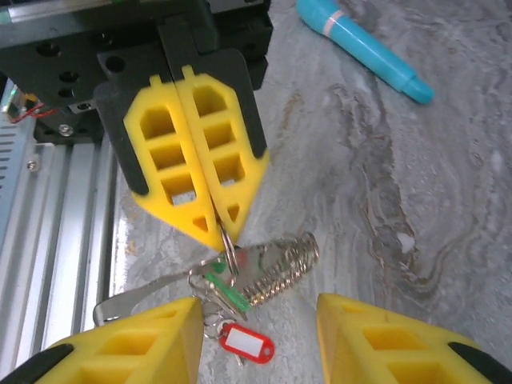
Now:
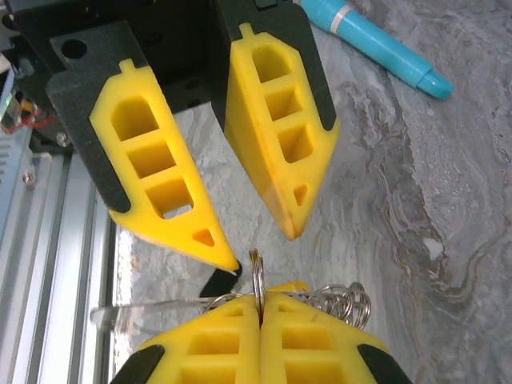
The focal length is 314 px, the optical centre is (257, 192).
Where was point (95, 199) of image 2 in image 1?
[96, 188]
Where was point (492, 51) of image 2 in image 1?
[475, 59]
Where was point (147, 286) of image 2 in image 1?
[143, 269]
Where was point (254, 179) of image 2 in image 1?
moved
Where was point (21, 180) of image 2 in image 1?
[25, 167]
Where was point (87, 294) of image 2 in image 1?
[87, 275]
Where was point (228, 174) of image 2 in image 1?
hidden
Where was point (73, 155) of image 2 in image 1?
[75, 145]
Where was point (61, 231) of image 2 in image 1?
[63, 216]
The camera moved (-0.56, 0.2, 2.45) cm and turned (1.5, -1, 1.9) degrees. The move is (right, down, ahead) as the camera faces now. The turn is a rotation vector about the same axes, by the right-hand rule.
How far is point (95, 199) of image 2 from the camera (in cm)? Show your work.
Same point in image 1: (96, 188)
Lens distortion: small
With the camera's turn undone = (96, 188) rotated by (-1.5, 1, -1.9) degrees = (103, 201)
Parallax in x = 103 - 95 = 8 px, too small to triangulate
Depth ≈ 30.3 cm
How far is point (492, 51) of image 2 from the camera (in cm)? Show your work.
Same point in image 1: (475, 59)
Lens distortion: small
With the camera's turn undone = (475, 59) rotated by (-1.5, 1, -1.9) degrees = (476, 60)
Parallax in x = 476 - 492 = -16 px
Pixels from centre = 476 - 257 = 219 px
Depth = (focal length × move right - pixels from centre × move ahead) / parallax = (314 × (-0.56) - 219 × 2.45) / (-16) = (-175.84 - 536.55) / (-16) = -712.39 / (-16) = 44.5 cm
